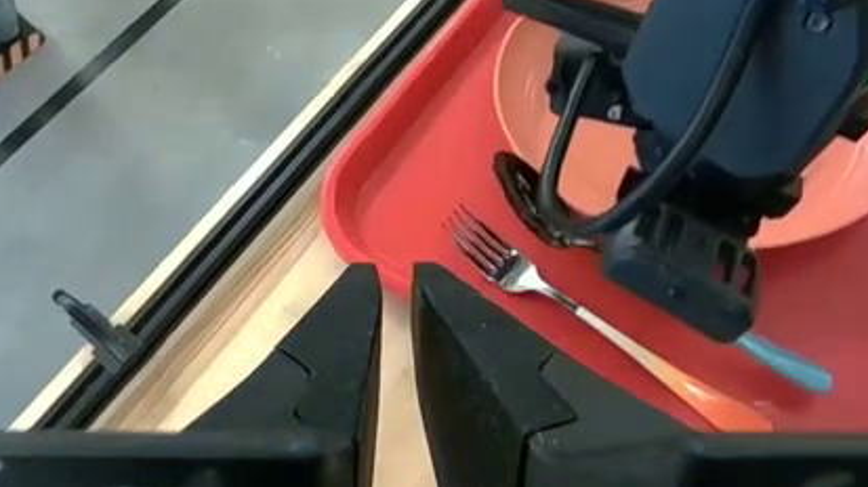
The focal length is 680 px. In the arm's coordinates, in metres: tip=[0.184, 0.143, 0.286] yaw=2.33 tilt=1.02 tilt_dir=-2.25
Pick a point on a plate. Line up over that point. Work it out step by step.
Plate: at (854, 175)
Spot straight below the gripper: below the picture
Offset right in the picture ≈ 0.238 m
Offset up in the picture ≈ 0.189 m
Picture right, in the arm's axes = (cos(yaw), sin(yaw)) = (cos(2.33), sin(2.33)) = (-0.688, 0.725)
Picture up, in the arm's axes = (-sin(yaw), cos(yaw)) = (-0.725, -0.688)
Move = offset right × picture right + offset up × picture up = 0.238 × (-0.688, 0.725) + 0.189 × (-0.725, -0.688) = (-0.301, 0.043) m
Goal = tip + move = (0.184, 0.143) + (-0.301, 0.043) = (-0.117, 0.186) m
Distance to move = √((-0.301)² + 0.043²) = 0.304 m
Already lined up (within 0.02 m)? 0.304 ≥ 0.02, so no
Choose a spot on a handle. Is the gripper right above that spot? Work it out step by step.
Handle: at (770, 353)
Spot straight below the gripper: below the picture
Offset right in the picture ≈ 0.163 m
Offset up in the picture ≈ 0.095 m
Picture right, in the arm's axes = (cos(yaw), sin(yaw)) = (cos(2.33), sin(2.33)) = (-0.688, 0.725)
Picture up, in the arm's axes = (-sin(yaw), cos(yaw)) = (-0.725, -0.688)
Move = offset right × picture right + offset up × picture up = 0.163 × (-0.688, 0.725) + 0.095 × (-0.725, -0.688) = (-0.181, 0.053) m
Goal = tip + move = (0.184, 0.143) + (-0.181, 0.053) = (0.003, 0.196) m
Distance to move = √((-0.181)² + 0.053²) = 0.189 m
Lined up (within 0.02 m)? 0.189 ≥ 0.02, so no
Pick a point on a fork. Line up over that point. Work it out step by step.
Fork: at (509, 269)
Spot straight below the gripper: below the picture
Offset right in the picture ≈ 0.035 m
Offset up in the picture ≈ 0.161 m
Picture right, in the arm's axes = (cos(yaw), sin(yaw)) = (cos(2.33), sin(2.33)) = (-0.688, 0.725)
Picture up, in the arm's axes = (-sin(yaw), cos(yaw)) = (-0.725, -0.688)
Move = offset right × picture right + offset up × picture up = 0.035 × (-0.688, 0.725) + 0.161 × (-0.725, -0.688) = (-0.141, -0.085) m
Goal = tip + move = (0.184, 0.143) + (-0.141, -0.085) = (0.043, 0.058) m
Distance to move = √((-0.141)² + (-0.085)²) = 0.165 m
Already lined up (within 0.02 m)? 0.165 ≥ 0.02, so no
